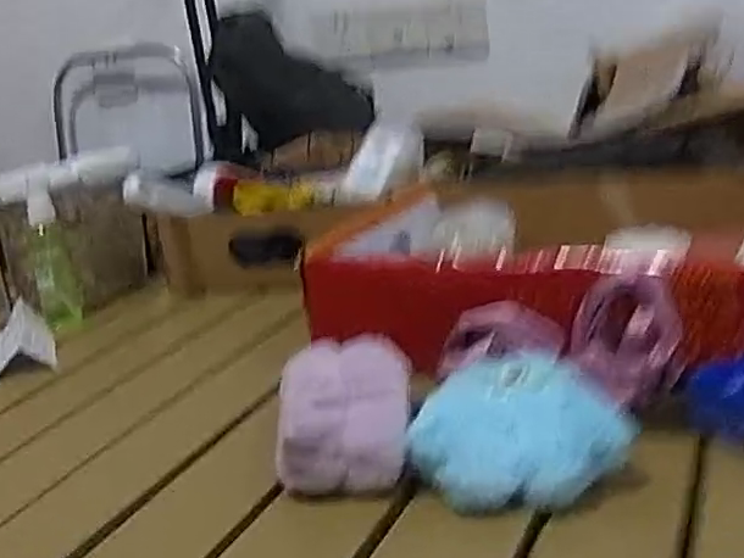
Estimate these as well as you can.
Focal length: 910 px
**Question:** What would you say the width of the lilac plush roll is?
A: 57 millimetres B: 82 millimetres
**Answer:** A

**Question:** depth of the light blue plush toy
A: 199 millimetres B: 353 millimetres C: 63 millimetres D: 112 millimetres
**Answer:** B

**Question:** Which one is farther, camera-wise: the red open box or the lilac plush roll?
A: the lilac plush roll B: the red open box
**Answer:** B

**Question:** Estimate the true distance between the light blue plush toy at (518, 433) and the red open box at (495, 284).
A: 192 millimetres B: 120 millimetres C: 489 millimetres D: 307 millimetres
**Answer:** B

